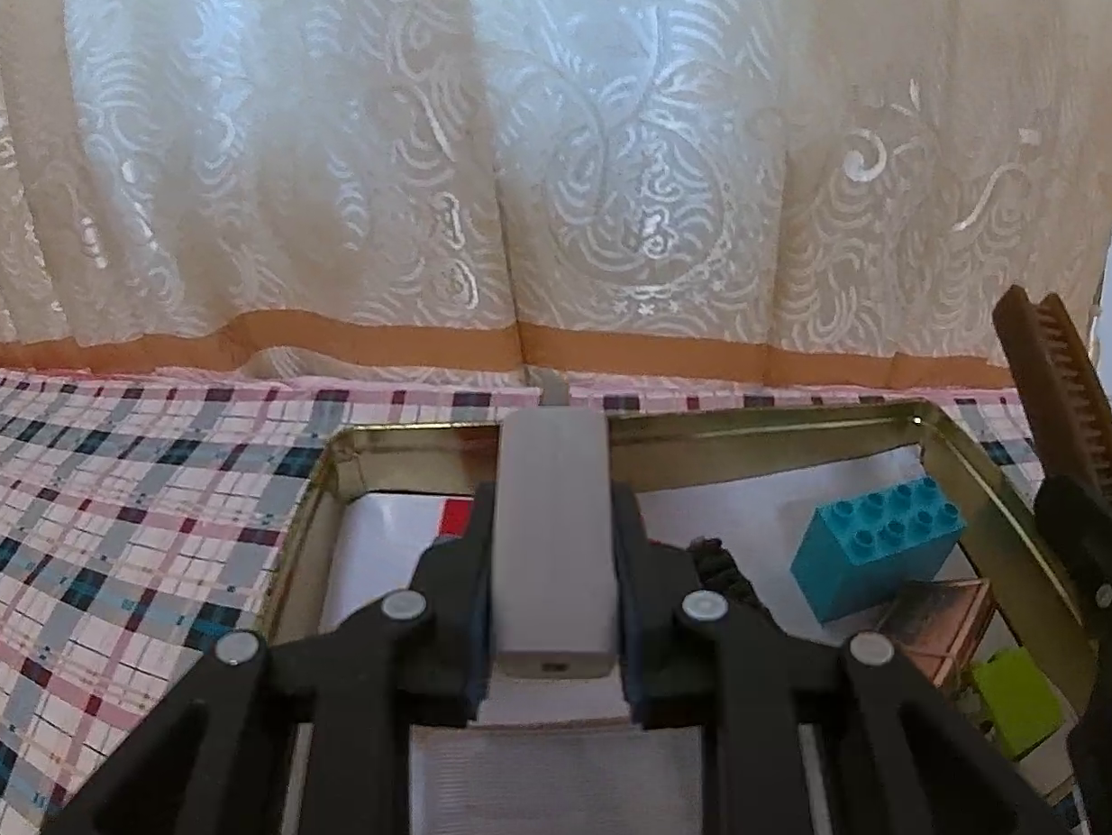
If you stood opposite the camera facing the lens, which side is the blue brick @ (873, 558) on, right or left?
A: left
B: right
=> A
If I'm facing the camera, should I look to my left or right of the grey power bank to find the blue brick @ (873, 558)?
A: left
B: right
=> A
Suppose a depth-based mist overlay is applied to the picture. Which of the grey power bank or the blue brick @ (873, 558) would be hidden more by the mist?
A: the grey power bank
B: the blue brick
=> B
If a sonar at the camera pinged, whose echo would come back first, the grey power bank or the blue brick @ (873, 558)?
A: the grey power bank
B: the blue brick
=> A
